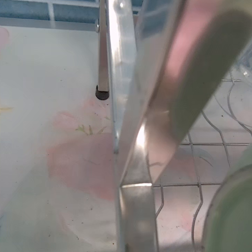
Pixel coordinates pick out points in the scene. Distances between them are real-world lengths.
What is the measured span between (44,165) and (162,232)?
13.1cm

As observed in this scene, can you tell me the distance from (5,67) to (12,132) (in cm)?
8.2

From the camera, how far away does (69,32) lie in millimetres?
335

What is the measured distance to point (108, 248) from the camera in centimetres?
19.8

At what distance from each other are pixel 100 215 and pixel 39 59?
7.56 inches

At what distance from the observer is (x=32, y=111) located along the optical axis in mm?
262

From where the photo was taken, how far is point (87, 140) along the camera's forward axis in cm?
25.3

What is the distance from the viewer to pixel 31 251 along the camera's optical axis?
18.9cm

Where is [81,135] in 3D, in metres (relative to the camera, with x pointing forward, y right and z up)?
(0.255, -0.047, -0.012)

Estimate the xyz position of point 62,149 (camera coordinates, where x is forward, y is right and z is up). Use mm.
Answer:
(243, -65, -25)

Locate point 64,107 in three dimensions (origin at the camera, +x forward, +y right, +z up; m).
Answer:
(0.270, -0.068, 0.016)

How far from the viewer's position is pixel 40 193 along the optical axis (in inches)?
8.50

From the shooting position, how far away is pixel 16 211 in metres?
0.20

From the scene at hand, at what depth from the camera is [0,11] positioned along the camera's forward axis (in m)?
0.35

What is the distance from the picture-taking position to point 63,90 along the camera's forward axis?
0.927 feet
